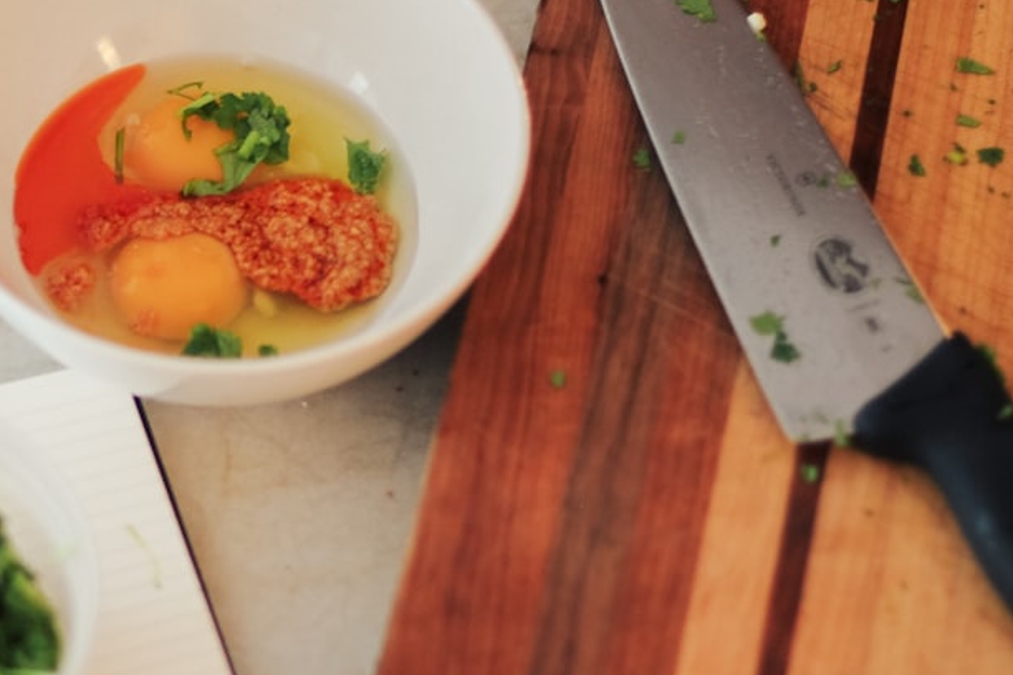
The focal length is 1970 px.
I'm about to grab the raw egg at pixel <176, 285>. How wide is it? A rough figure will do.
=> 4 centimetres
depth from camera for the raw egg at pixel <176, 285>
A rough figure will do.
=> 57 centimetres
